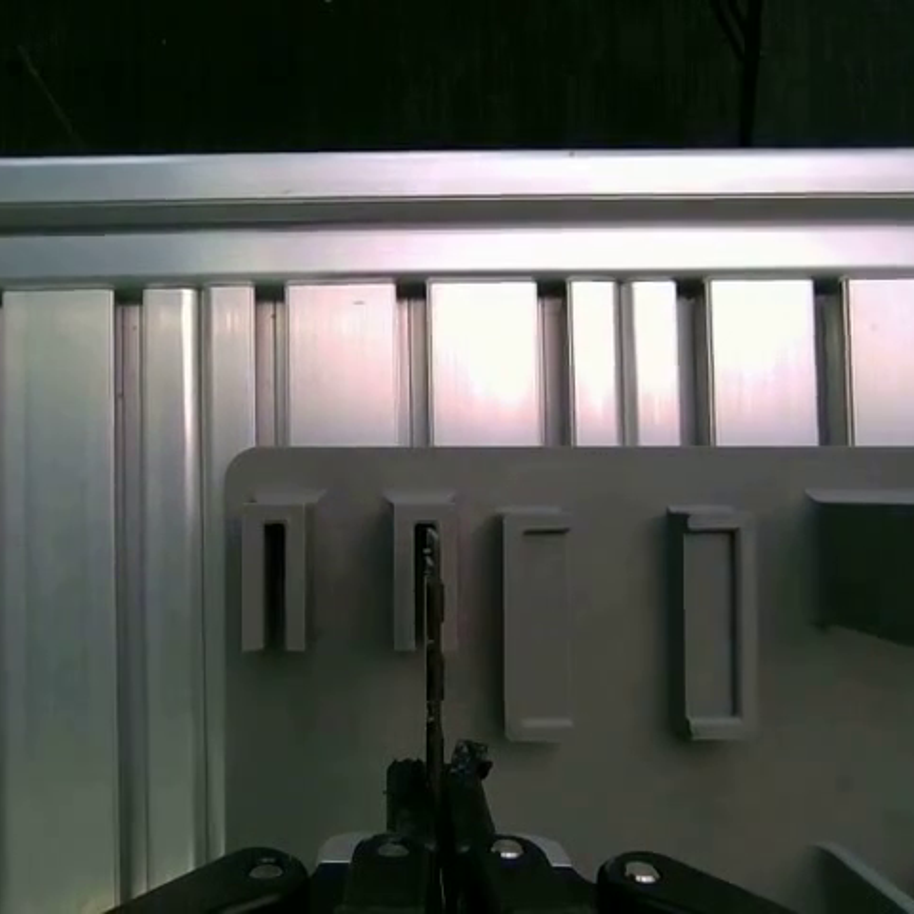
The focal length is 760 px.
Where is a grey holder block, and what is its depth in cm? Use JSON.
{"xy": [901, 553], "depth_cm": 17.3}
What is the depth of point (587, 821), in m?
0.20
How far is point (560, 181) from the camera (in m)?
0.21
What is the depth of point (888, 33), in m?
1.05
